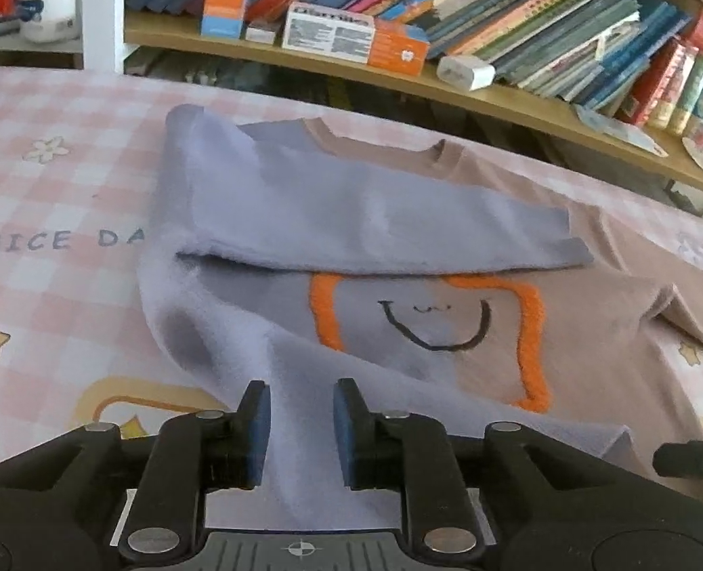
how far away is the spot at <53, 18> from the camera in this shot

It's about 445 mm away.

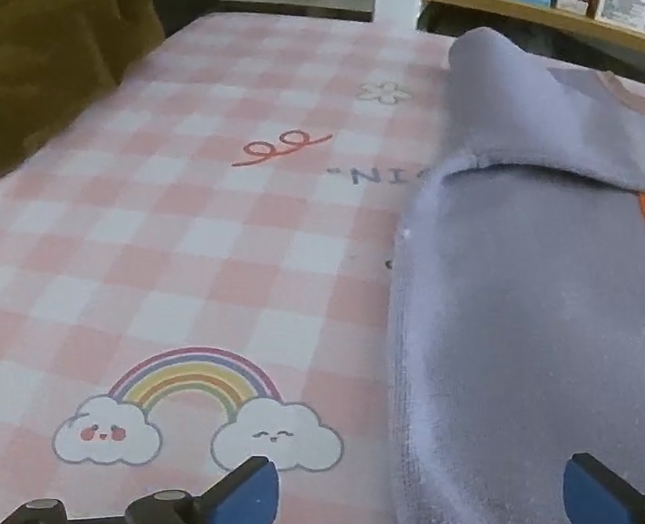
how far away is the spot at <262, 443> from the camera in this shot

It's about 194 mm away.

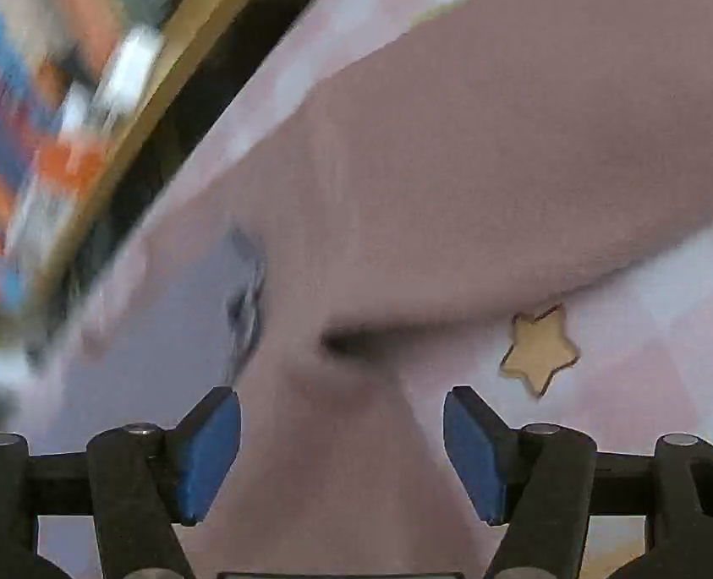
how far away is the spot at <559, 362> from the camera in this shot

It's about 181 mm away.

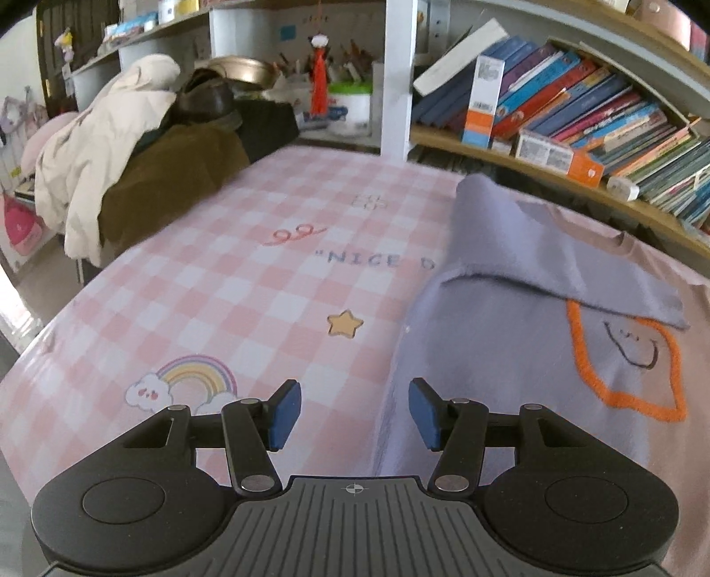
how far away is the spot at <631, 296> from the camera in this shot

It's about 255 mm away.

